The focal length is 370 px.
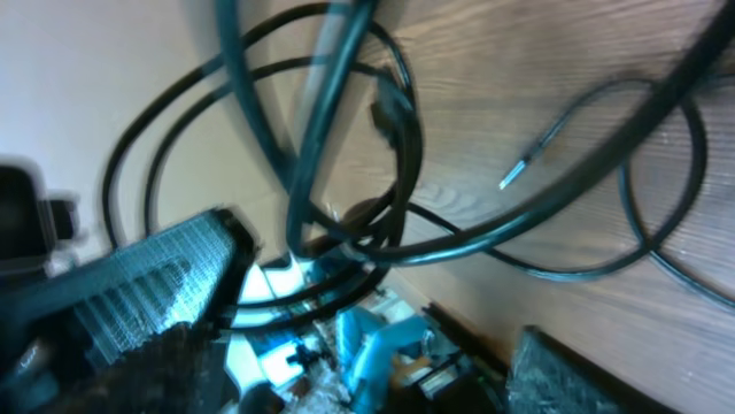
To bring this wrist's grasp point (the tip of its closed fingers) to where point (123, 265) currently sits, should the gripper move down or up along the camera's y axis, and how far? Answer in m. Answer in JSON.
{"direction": "up", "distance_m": 0.018}

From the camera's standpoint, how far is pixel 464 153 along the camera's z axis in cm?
33.8

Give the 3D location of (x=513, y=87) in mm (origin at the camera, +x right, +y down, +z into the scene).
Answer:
(103, -81, 257)

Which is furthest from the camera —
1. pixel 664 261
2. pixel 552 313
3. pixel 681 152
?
pixel 552 313

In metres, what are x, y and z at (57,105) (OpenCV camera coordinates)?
(-0.549, -0.178, 0.662)

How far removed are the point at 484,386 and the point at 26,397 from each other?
398 mm

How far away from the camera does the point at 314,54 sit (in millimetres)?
599

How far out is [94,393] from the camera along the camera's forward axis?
0.198 ft

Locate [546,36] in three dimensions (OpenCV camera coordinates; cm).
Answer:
(10.8, -10.0, 22.0)

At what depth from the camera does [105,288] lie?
0.101 meters

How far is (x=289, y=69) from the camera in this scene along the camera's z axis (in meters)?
0.757

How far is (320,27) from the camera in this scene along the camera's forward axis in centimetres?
52.9

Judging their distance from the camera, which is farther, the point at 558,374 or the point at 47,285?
the point at 47,285

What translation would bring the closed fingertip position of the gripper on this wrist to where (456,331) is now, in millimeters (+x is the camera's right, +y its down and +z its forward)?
(119, 128, 384)

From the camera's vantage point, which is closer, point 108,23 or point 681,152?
point 681,152

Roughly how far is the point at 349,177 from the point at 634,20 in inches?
20.83

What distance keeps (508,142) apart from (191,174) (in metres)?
0.676

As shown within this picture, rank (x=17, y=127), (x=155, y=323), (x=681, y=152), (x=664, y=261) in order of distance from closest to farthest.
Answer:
(x=155, y=323) < (x=681, y=152) < (x=664, y=261) < (x=17, y=127)

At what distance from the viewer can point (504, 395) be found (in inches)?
15.34

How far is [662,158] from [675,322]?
3.95 inches

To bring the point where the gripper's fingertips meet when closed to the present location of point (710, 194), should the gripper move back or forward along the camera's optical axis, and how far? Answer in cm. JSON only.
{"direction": "forward", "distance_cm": 8.0}

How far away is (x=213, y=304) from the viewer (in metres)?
0.101

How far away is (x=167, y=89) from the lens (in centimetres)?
72.1

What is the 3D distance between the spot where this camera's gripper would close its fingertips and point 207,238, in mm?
50

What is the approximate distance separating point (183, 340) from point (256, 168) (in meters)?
0.769

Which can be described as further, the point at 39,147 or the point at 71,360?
the point at 39,147

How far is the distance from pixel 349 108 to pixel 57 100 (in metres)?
0.539
